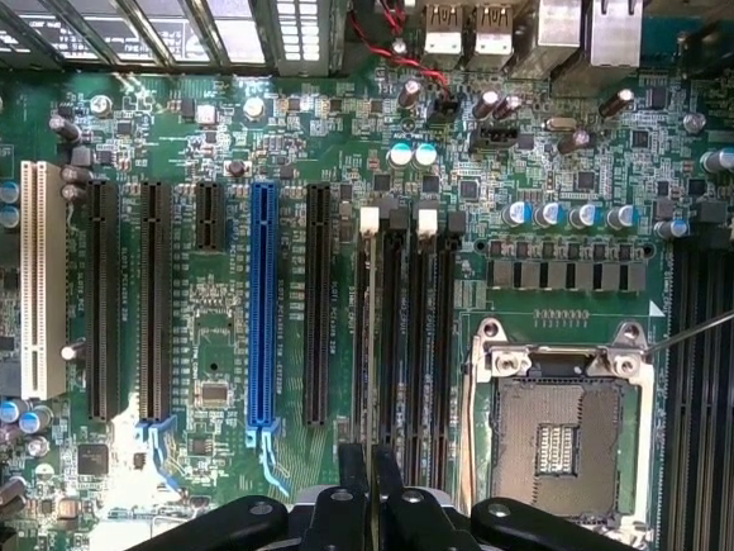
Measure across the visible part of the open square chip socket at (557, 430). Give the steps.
True size: about 7.6 cm
Edges: (465, 428), (652, 433)
Size in the image = sqrt((652 - 465)^2 + (433 - 428)^2) = 187 px
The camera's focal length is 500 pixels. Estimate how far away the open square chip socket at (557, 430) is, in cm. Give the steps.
Distance from the camera = focal length * true size / size in the image = 500 * 7.6 / 187 = 20.3 cm
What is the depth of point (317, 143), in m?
0.191
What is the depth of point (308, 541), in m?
0.088
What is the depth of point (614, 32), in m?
0.162
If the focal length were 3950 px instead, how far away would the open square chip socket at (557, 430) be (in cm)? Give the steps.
Distance from the camera = focal length * true size / size in the image = 3950 * 7.6 / 187 = 160.5 cm
